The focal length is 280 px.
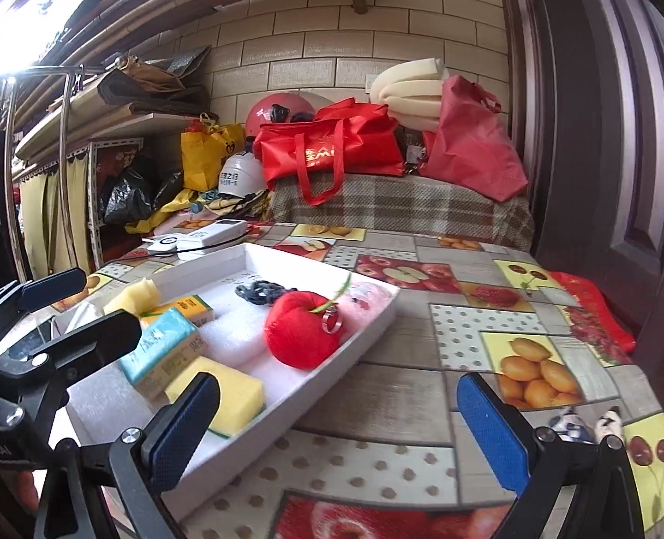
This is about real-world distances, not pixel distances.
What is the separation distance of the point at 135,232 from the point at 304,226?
89.2 cm

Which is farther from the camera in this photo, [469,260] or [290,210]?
[290,210]

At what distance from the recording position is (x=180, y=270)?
1.099 feet

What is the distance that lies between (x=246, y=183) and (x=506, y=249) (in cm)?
78.3

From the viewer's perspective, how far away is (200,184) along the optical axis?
0.903m

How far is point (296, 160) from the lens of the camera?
71.2cm

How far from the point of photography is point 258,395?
16.6 centimetres

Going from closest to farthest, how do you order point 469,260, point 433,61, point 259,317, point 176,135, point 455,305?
point 259,317 → point 455,305 → point 469,260 → point 433,61 → point 176,135

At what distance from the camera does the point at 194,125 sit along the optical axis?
2.661ft

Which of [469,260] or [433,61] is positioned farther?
[433,61]

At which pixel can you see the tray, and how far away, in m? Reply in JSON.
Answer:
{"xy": [323, 387], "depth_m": 0.195}

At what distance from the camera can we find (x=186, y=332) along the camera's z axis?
0.638 feet

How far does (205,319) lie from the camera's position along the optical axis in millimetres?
255

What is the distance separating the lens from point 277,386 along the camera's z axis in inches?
8.22

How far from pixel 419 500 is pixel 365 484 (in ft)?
0.115

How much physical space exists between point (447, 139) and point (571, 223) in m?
0.427

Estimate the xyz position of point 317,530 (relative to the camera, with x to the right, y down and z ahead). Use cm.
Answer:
(-0.9, 13.8, 10.4)

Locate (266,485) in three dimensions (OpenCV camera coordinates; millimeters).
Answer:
(-40, 127, 130)
